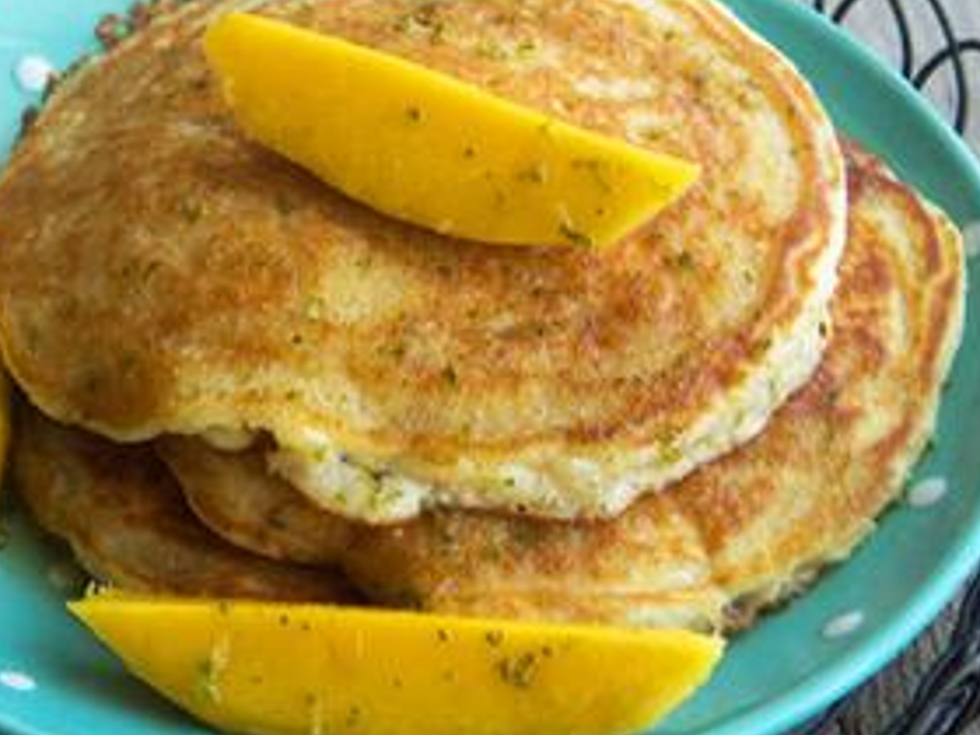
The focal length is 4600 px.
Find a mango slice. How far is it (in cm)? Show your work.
Pixel: (400, 677)
Edge pixels: (71, 607), (687, 691)
Apparent size = √((687 - 71)² + (691 - 607)²) = 622 px
True size ≈ 8.0 cm
Depth = focal length · true size / apparent size = 4600 · 8.0 / 622 = 59.2 cm
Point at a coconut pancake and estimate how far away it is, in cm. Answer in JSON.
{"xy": [397, 306], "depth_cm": 61.2}
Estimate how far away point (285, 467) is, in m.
0.603
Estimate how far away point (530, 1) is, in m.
0.650
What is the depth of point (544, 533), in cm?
60.7
